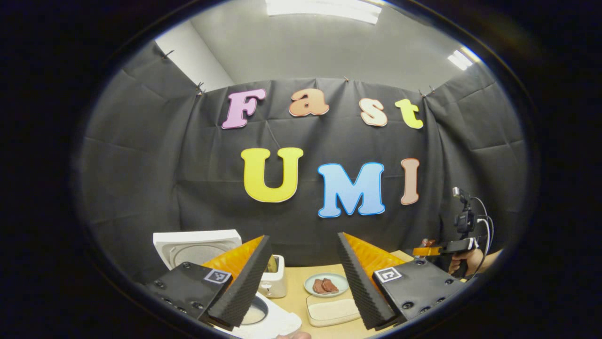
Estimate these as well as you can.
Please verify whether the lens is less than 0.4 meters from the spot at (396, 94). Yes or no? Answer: No.
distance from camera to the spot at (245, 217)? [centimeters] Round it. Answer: Around 57 centimeters.
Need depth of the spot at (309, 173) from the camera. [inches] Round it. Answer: Around 23 inches.
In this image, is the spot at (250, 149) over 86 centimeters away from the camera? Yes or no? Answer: No.
